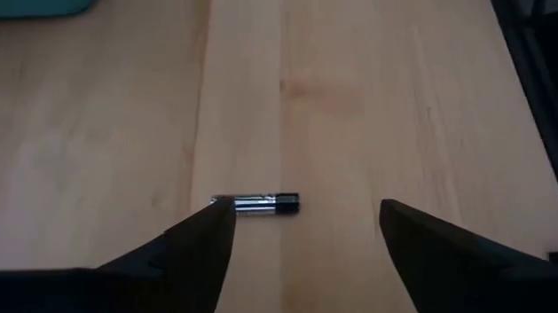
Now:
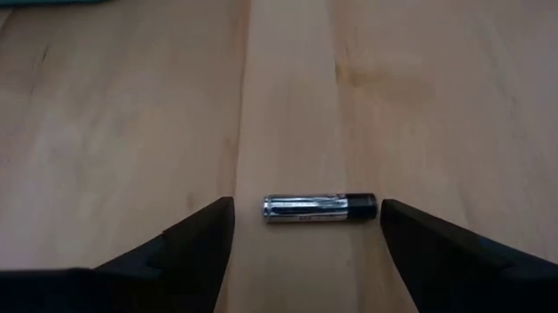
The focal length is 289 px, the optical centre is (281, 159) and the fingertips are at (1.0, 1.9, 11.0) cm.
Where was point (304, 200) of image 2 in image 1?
[242, 199]
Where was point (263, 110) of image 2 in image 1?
[217, 119]
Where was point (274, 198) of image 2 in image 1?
[219, 197]
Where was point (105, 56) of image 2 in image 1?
[79, 66]
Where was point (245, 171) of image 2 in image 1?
[199, 174]
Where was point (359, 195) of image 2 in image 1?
[286, 194]
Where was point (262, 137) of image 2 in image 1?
[214, 144]
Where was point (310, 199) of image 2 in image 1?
[247, 198]
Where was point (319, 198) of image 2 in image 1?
[254, 197]
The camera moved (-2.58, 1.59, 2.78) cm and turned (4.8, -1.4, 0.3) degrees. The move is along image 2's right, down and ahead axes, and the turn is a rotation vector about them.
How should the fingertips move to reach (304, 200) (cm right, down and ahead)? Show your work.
Same point in image 1: (242, 199)
Lens distortion: small
Corrected for the turn = (242, 199) rotated by (-4.8, 1.4, -0.3) degrees = (249, 224)
Parallax in x = 249 - 304 = -55 px
Pixels from centre = 249 - 281 = -32 px
Depth = (focal length * move right - pixels from centre * move ahead) / parallax = (289 * (-2.58) - (-32) * 2.78) / (-55) = (-745.62 - (-88.96)) / (-55) = -656.66 / (-55) = 11.9 cm
Right of the camera = (x - centre x) * depth / focal length = (304 - 281) * 11.9 / 289 = 0.9 cm
Down from the camera = (y - centre y) * depth / focal length = (200 - 159) * 11.9 / 289 = 1.7 cm
Offset = (right, down, depth) - fingertips = (0.9, 1.7, 11.9) - (1.0, 1.9, 11.0) = (-0.1, -0.2, 0.9) cm
Between the fingers? maybe
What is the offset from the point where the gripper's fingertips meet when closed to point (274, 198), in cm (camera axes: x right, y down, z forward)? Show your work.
Same point in image 1: (219, 197)
Lens distortion: small
Corrected for the turn = (219, 197) rotated by (-4.8, 1.4, -0.3) degrees = (226, 222)
Parallax in x = 226 - 274 = -48 px
Pixels from centre = 226 - 281 = -55 px
Depth = (focal length * move right - pixels from centre * move ahead) / parallax = (289 * (-2.58) - (-55) * 2.78) / (-48) = (-745.62 - (-152.9)) / (-48) = -592.72 / (-48) = 12.3 cm
Right of the camera = (x - centre x) * depth / focal length = (274 - 281) * 12.3 / 289 = -0.3 cm
Down from the camera = (y - centre y) * depth / focal length = (198 - 159) * 12.3 / 289 = 1.7 cm
Offset = (right, down, depth) - fingertips = (-0.3, 1.7, 12.3) - (1.0, 1.9, 11.0) = (-1.3, -0.2, 1.3) cm
Between the fingers? maybe
